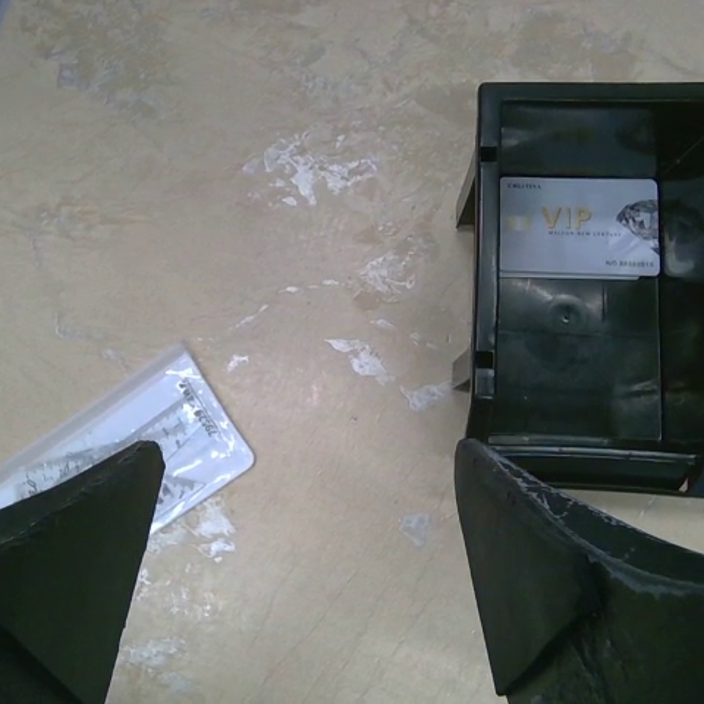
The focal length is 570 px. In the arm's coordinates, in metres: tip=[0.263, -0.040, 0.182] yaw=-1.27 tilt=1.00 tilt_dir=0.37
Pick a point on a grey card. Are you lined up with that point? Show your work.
Grey card: pixel (580, 226)
Where the gripper would land if lowered straight down: (350, 452)
Gap right in the picture ~ 0.127 m
Gap up in the picture ~ 0.122 m
Picture right, in the arm's axes = (cos(yaw), sin(yaw)) = (cos(-1.27), sin(-1.27)) = (0.296, -0.955)
Picture up, in the arm's axes = (-sin(yaw), cos(yaw)) = (0.955, 0.296)
Move = gap right * picture right + gap up * picture up = 0.127 * (0.296, -0.955) + 0.122 * (0.955, 0.296) = (0.154, -0.085) m
New position = tip + move = (0.263, -0.040) + (0.154, -0.085) = (0.417, -0.125) m
Length of the move = sqrt(0.154**2 + (-0.085)**2) = 0.176 m
Lined up (within 0.02 m)? 0.176 >= 0.02, so no
